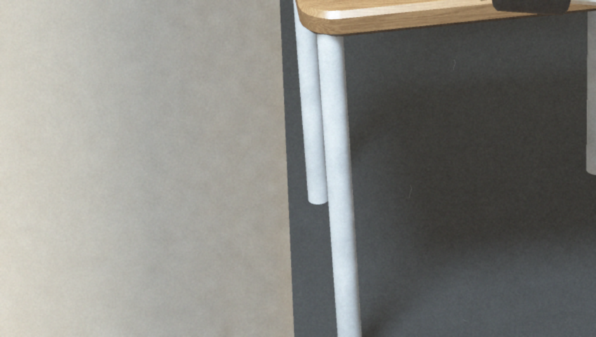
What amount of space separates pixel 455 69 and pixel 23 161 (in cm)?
253.5

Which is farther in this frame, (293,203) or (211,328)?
(293,203)

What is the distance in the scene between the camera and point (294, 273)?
244.6 centimetres

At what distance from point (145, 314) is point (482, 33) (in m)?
2.632

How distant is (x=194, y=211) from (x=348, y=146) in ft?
5.658

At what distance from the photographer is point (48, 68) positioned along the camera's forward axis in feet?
1.252

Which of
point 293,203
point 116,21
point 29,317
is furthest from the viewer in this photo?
point 293,203

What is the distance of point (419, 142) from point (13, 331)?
231.9cm

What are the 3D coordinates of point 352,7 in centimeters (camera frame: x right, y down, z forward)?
(5.8, -17.0, 203.9)

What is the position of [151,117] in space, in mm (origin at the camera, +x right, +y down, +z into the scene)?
(-29, -10, 388)

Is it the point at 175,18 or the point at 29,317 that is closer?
the point at 175,18

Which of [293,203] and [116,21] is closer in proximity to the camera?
[116,21]

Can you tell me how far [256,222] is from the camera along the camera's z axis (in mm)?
415

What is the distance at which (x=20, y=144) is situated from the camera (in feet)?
1.281

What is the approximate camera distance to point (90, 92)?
0.382m

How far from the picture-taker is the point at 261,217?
417 mm

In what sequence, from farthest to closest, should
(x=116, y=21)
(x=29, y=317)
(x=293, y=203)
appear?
1. (x=293, y=203)
2. (x=29, y=317)
3. (x=116, y=21)

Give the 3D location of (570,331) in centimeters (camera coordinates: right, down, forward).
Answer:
(32.4, 19.3, 229.6)

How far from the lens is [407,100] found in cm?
283.0

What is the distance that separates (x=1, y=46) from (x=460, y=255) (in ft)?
6.874

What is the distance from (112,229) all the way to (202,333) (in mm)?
34

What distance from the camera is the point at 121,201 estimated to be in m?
0.394

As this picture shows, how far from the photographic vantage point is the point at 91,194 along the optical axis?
1.287 feet
